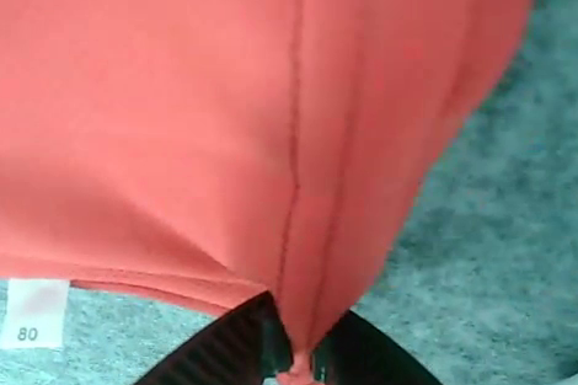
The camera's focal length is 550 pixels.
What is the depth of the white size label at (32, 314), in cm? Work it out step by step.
Actual span: about 1.7 cm
Edges: (6, 311), (64, 318)
Apparent span = sqrt((64 - 6)^2 + (318 - 311)^2) = 58 px
Distance = focal length * actual span / apparent span = 550 * 1.7 / 58 = 16.1 cm
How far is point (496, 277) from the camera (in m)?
0.12
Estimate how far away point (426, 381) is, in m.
0.10
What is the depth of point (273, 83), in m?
0.08
